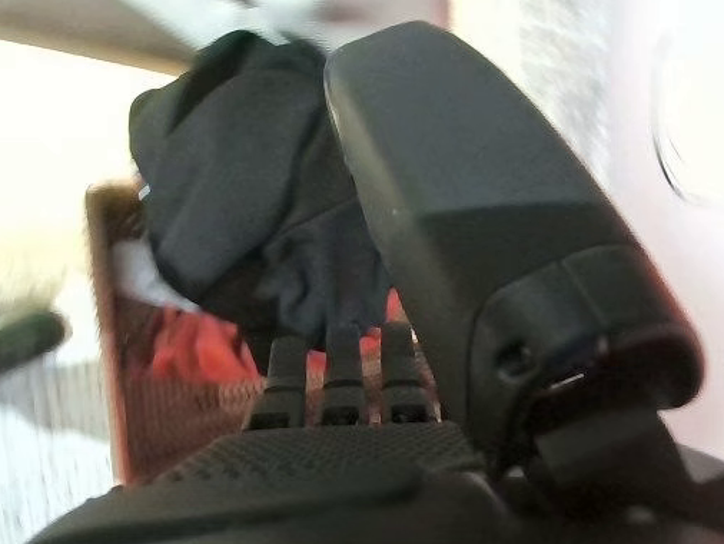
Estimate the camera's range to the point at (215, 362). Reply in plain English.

The point at (215, 362) sits about 0.457 metres away.

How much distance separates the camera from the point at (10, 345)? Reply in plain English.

0.501 metres or so.

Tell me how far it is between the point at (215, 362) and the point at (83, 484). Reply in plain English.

Best guess: 0.261 metres.

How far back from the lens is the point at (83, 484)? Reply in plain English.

I'd say 0.537 metres.

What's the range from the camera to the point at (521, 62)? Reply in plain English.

That's 0.862 metres.

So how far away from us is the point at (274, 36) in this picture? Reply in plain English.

0.371 metres or so.

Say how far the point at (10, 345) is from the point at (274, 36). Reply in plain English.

Around 0.451 metres, point to point.

